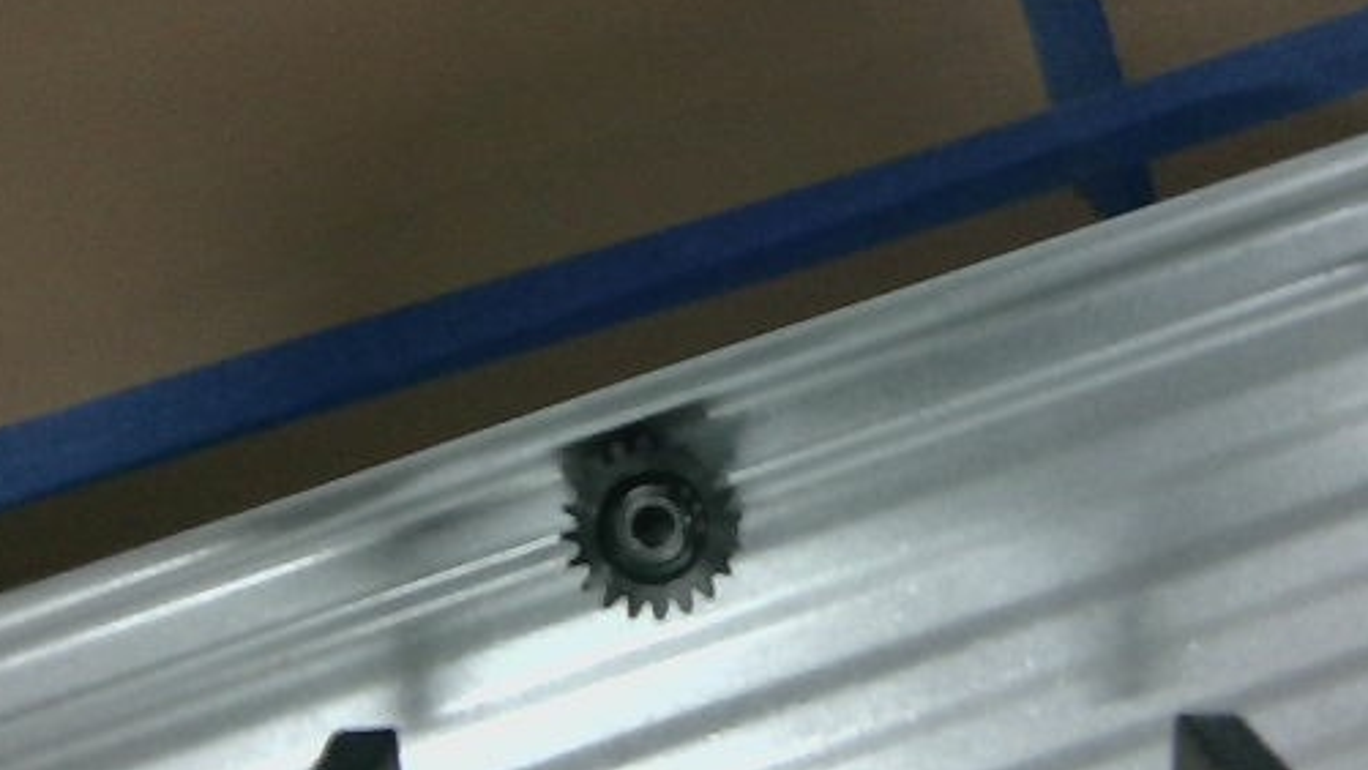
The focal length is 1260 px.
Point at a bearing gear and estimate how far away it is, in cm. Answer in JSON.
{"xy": [659, 520], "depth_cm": 16.0}
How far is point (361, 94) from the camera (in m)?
0.164
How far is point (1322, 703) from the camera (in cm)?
16.4
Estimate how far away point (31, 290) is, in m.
0.163
